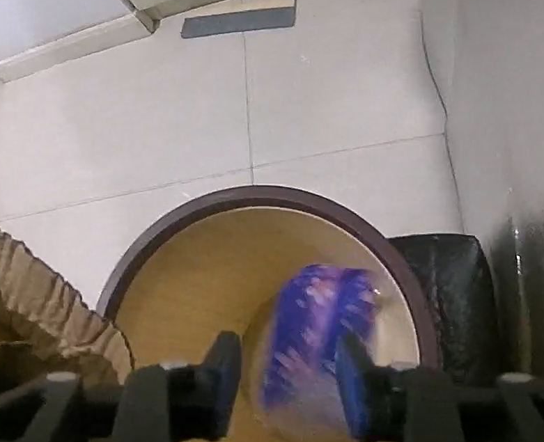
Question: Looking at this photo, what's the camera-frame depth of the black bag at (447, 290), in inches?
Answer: 21.6

